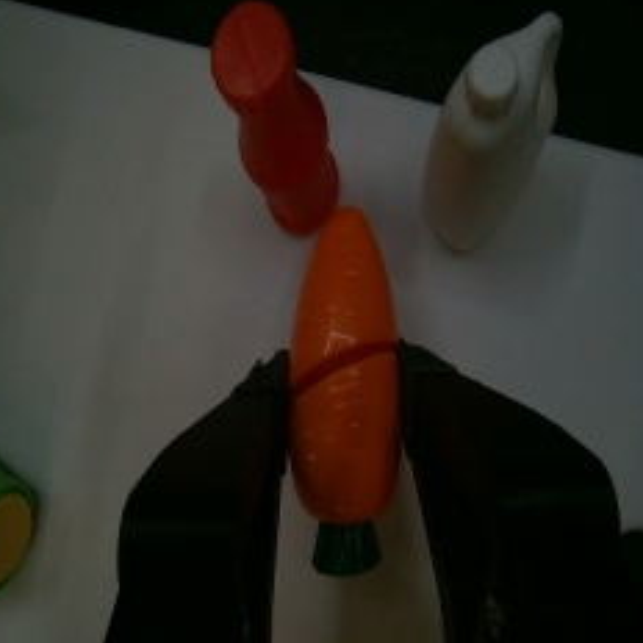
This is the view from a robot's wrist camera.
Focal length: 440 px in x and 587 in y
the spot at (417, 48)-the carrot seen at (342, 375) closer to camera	the carrot seen at (342, 375)
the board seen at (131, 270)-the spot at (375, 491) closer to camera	the spot at (375, 491)
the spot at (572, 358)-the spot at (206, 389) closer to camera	the spot at (572, 358)
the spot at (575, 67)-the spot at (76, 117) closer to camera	the spot at (575, 67)
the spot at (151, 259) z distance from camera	0.189 m
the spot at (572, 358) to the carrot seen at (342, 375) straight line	0.090 m
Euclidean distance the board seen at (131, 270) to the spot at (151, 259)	0.010 m
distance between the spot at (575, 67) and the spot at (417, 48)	0.061 m
